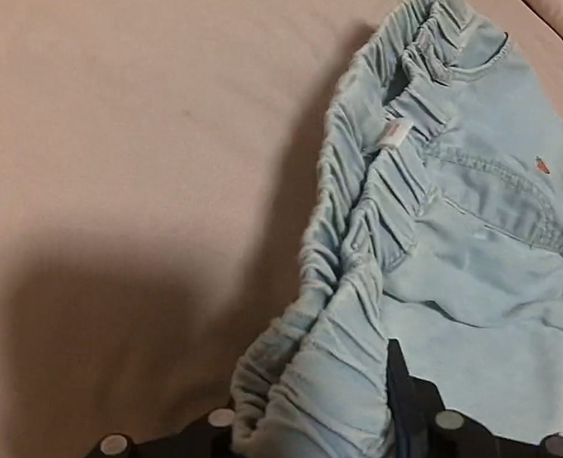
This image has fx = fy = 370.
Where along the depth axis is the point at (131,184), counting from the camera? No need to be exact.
119 mm
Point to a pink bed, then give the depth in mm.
(100,106), 123 mm
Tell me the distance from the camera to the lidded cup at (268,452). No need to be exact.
not in view
